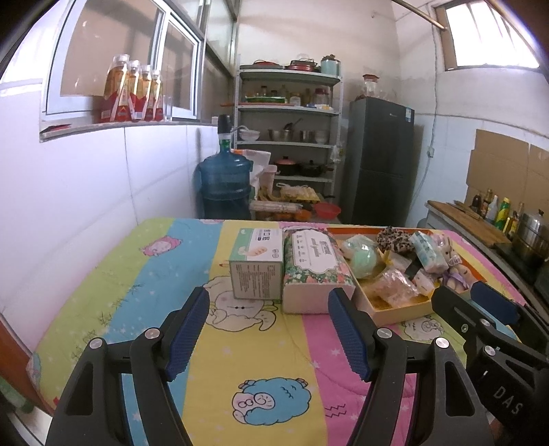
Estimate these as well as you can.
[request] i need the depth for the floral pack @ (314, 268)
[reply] 9.9 in
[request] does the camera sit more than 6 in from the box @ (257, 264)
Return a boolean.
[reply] True
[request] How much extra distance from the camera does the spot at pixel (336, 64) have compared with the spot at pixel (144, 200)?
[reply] 37.0 in
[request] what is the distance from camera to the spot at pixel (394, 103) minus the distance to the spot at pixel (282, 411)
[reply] 50.5 in
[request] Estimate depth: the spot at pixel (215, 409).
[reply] 5.6 in
